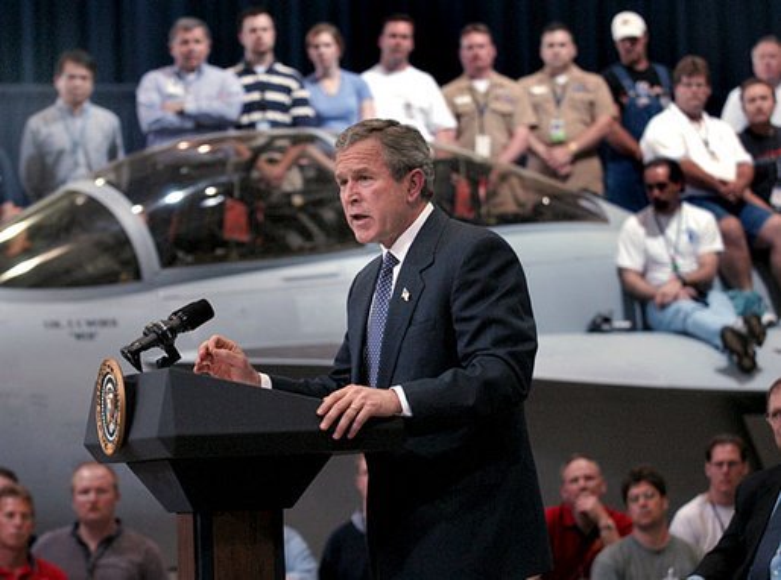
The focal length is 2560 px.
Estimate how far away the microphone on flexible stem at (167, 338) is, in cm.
477.8
